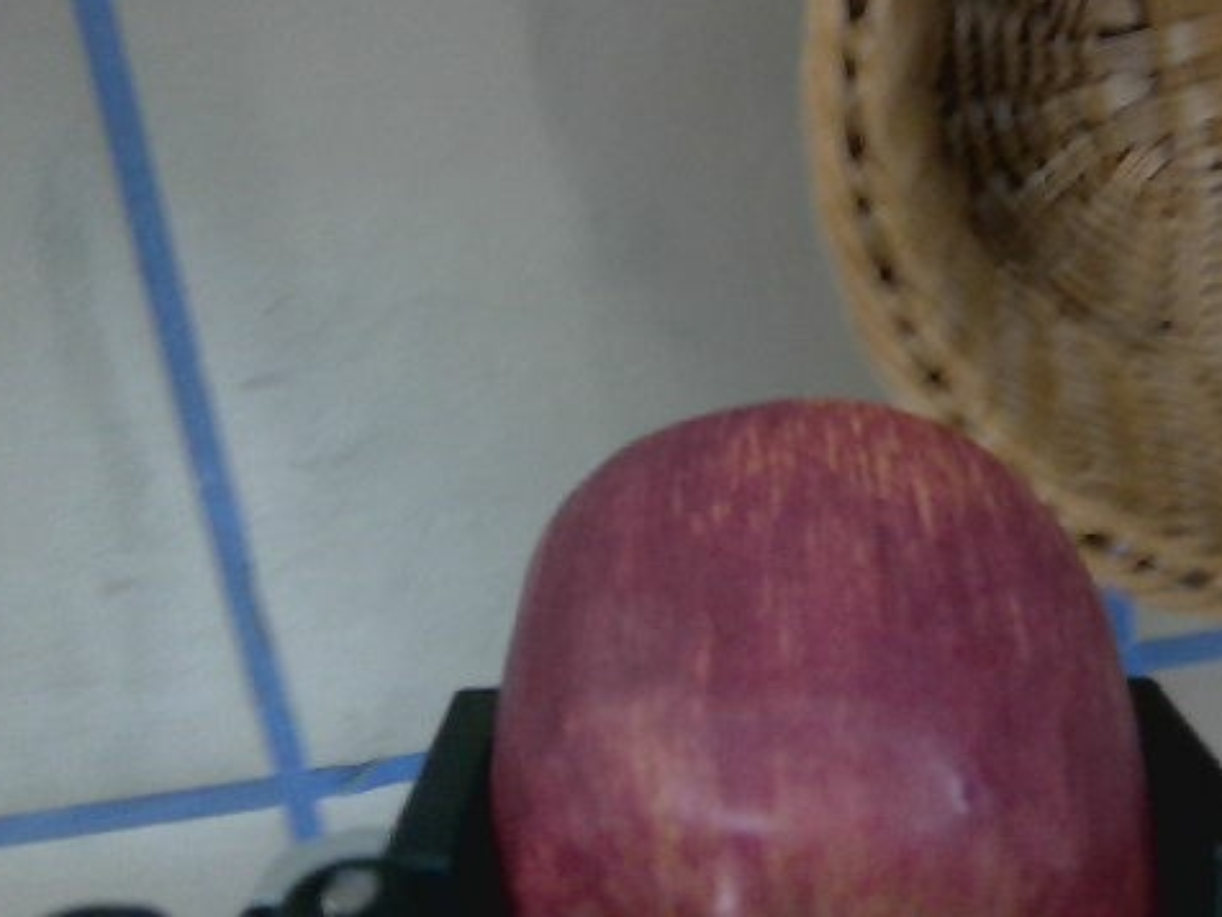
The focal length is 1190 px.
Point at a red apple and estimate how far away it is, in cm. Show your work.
Position in the image: (812, 684)
Edge pixels: (509, 660), (1115, 660)
Apparent size = 1115 - 509 = 606 px
Real size ≈ 6.9 cm
Depth = focal length · real size / apparent size = 1190 · 6.9 / 606 = 13.5 cm
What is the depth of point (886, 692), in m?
0.123
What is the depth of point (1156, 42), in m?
0.289
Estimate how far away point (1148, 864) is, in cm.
12.7
